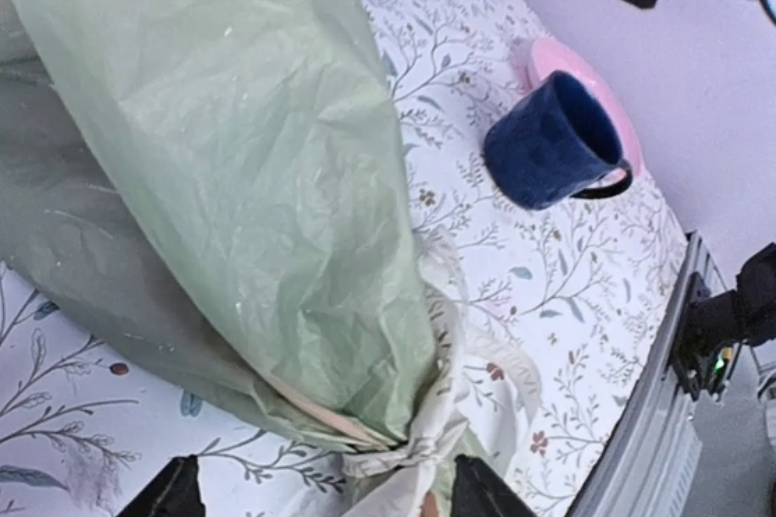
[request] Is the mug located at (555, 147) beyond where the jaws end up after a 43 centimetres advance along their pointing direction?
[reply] no
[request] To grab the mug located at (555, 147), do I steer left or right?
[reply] right
